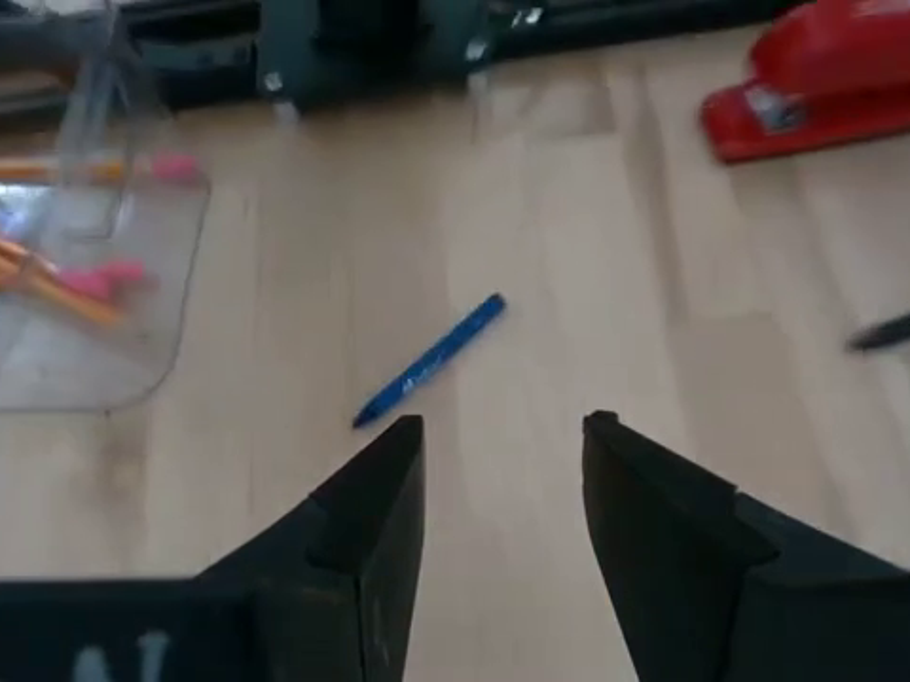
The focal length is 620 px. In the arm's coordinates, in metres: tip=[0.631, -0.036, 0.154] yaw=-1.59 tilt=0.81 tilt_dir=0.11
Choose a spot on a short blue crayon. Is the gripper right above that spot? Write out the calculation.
Short blue crayon: at (429, 360)
Going straight down, the gripper lands at: (537, 548)
Offset right in the image ≈ -0.044 m
Offset up in the image ≈ 0.081 m
Image right, in the arm's axes = (cos(yaw), sin(yaw)) = (cos(-1.59), sin(-1.59)) = (-0.019, -1.000)
Image up, in the arm's axes = (-sin(yaw), cos(yaw)) = (1.000, -0.019)
Move = offset right × image right + offset up × image up = -0.044 × (-0.019, -1.000) + 0.081 × (1.000, -0.019) = (0.082, 0.042) m
Target = tip + move = (0.631, -0.036) + (0.082, 0.042) = (0.713, 0.006) m
Length of the move = √(0.082² + 0.042²) = 0.092 m
Lined up (within 0.02 m)? 0.092 ≥ 0.02, so no
